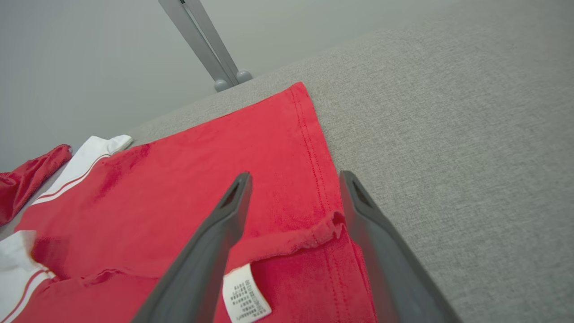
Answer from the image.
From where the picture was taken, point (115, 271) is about 18 cm away.
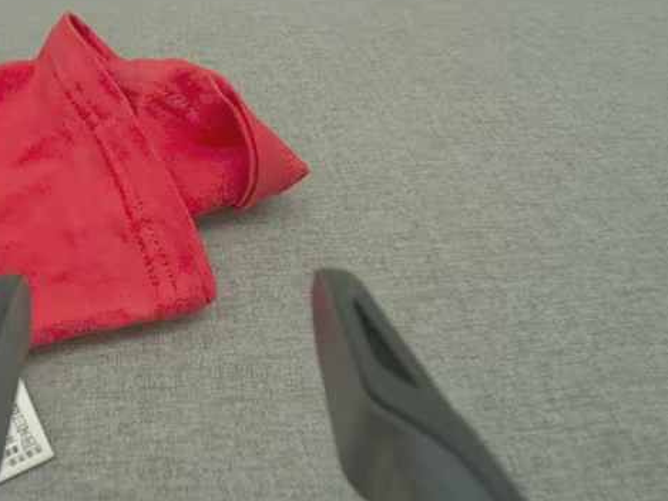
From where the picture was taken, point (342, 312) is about 10 cm away.
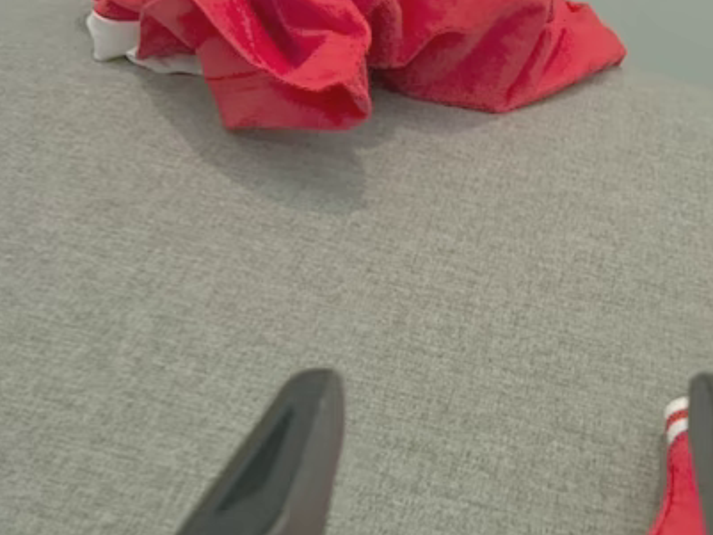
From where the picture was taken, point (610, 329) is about 24 cm away.
